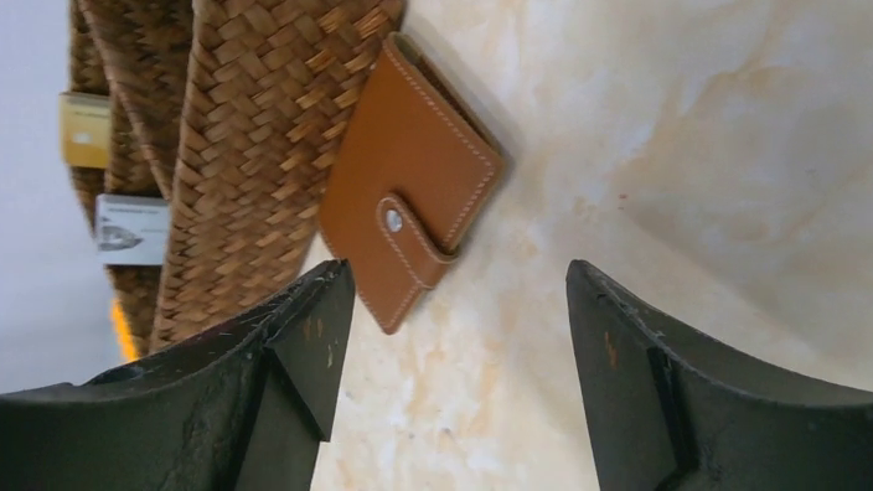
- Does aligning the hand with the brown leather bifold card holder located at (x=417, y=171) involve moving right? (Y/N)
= N
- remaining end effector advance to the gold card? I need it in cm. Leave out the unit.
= 19.2
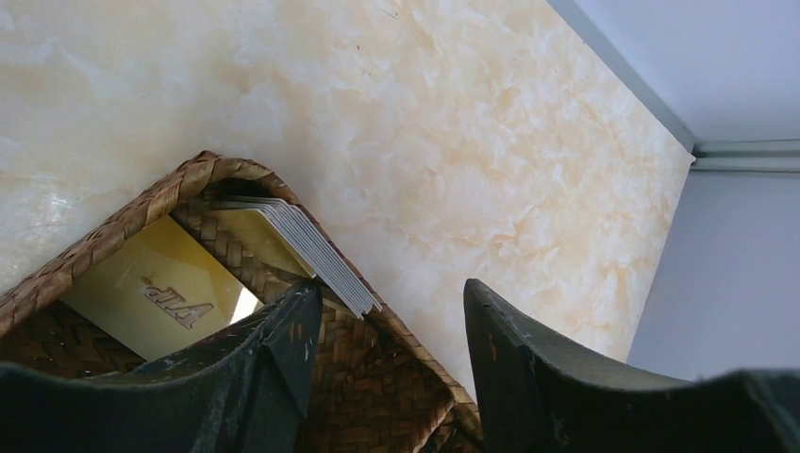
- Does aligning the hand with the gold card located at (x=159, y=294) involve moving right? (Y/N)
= N
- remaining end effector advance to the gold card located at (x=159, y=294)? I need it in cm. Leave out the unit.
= 1.9
